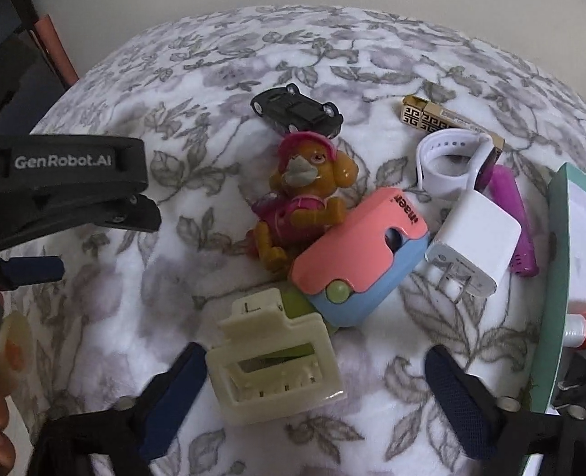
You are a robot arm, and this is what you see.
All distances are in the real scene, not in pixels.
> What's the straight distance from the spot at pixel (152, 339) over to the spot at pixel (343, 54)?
Looks like 310 millimetres.
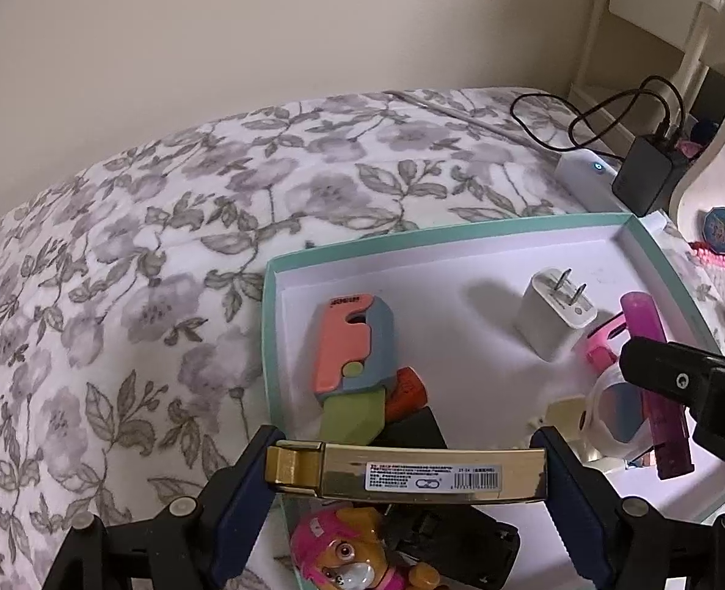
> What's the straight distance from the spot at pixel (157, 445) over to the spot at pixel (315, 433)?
Looks like 107 millimetres.
